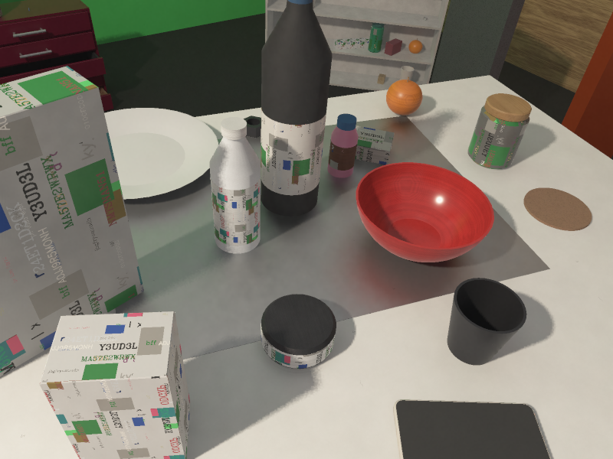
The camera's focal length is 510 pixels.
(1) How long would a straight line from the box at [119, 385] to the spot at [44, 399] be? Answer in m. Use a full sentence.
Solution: The estimated distance from the spot at [44, 399] to the box at [119, 385] is 0.20 metres.
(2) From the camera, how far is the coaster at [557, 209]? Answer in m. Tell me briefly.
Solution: The depth of the coaster at [557, 209] is 0.81 metres.
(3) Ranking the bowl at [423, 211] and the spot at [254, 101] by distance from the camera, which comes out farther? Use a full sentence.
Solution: Between the bowl at [423, 211] and the spot at [254, 101], the more distant from the lens is the spot at [254, 101].
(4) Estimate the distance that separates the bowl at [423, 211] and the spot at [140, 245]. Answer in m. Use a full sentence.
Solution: The real-world distance between the bowl at [423, 211] and the spot at [140, 245] is approximately 0.41 metres.
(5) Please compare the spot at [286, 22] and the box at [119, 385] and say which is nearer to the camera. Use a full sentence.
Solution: Weighing the spot at [286, 22] against the box at [119, 385] for camera distance, the nearer is the box at [119, 385].
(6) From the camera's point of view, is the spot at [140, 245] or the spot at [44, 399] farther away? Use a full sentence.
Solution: Between the spot at [44, 399] and the spot at [140, 245], the more distant from the lens is the spot at [140, 245].
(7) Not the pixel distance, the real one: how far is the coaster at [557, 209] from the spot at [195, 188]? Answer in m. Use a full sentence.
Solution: The vector from the coaster at [557, 209] to the spot at [195, 188] has a length of 0.57 metres.
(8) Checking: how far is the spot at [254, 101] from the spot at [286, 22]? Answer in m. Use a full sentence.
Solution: The estimated distance from the spot at [286, 22] to the spot at [254, 101] is 2.05 metres.
